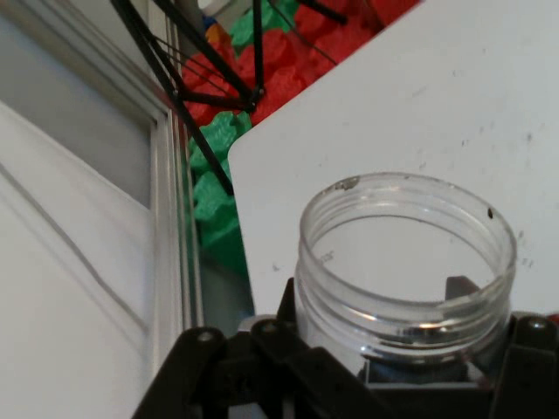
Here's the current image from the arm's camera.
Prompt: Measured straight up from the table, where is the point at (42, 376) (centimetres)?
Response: Its height is 13.2 cm.

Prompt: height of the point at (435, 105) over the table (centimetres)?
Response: Its height is 0.0 cm.

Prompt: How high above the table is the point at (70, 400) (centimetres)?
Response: Its height is 9.1 cm.

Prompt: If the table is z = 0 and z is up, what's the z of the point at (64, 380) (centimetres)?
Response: It's 10.3 cm up.

